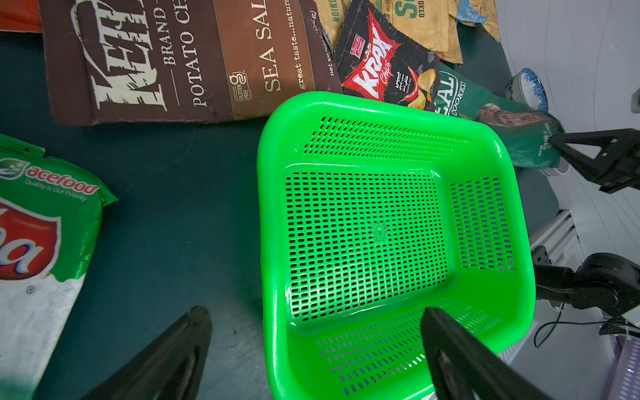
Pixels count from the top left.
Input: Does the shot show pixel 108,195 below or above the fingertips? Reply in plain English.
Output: Pixel 108,195 appears above the fingertips in the shot.
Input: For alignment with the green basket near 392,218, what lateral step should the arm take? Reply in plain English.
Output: 11.2 cm to the right.
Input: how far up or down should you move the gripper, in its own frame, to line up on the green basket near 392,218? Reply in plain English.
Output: You'd move 9.2 cm down.
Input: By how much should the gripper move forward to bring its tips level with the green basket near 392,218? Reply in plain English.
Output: 21.8 cm from the fingertips.
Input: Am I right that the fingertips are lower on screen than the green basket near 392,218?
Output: Yes.
